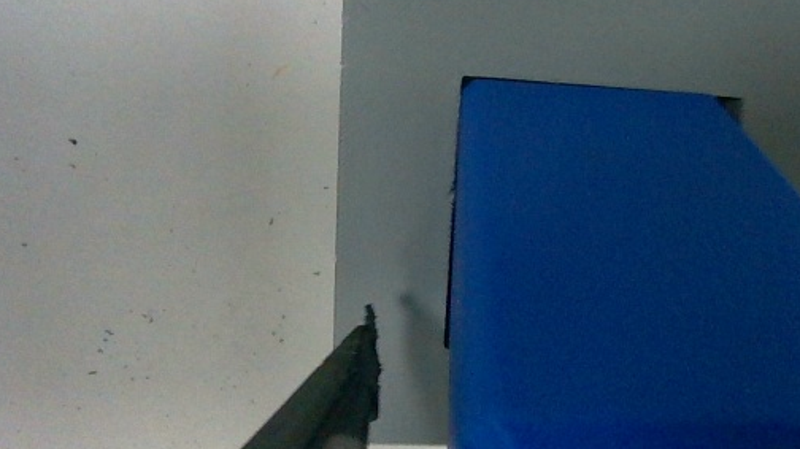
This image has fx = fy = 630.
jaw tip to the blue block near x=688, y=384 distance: 4.7cm
